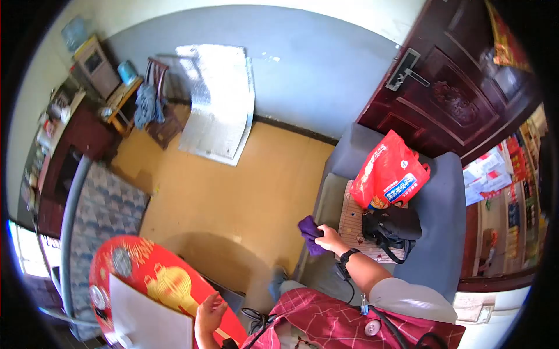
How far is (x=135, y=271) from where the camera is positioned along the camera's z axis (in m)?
0.459

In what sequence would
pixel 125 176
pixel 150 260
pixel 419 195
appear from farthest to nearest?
pixel 125 176 → pixel 419 195 → pixel 150 260

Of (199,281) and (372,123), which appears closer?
(199,281)

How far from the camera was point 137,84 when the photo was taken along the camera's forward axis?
103.9 cm

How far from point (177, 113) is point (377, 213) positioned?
5.627ft

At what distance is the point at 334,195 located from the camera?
94.6cm

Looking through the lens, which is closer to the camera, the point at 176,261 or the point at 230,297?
the point at 176,261

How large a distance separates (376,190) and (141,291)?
120.1 centimetres

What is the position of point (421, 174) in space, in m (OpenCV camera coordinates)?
(0.726, -0.010, 0.705)

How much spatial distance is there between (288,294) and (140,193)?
117.6cm

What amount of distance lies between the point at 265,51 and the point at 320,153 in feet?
2.734

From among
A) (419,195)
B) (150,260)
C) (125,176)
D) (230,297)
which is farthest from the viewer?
(125,176)

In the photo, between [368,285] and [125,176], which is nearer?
[368,285]

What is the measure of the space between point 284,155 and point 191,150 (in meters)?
0.755

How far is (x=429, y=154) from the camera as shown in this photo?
75.6 cm

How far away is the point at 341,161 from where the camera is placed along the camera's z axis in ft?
3.124

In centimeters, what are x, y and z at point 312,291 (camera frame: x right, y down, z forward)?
(11.7, 42.4, 54.7)

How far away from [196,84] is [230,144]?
1.939 ft

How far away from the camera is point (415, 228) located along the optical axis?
24.95 inches

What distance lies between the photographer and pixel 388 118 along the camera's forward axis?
0.771 meters

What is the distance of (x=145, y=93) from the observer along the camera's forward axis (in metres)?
0.913

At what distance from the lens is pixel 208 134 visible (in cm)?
134.1

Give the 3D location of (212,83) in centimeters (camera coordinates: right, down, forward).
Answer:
(-50.4, -69.8, 114.2)
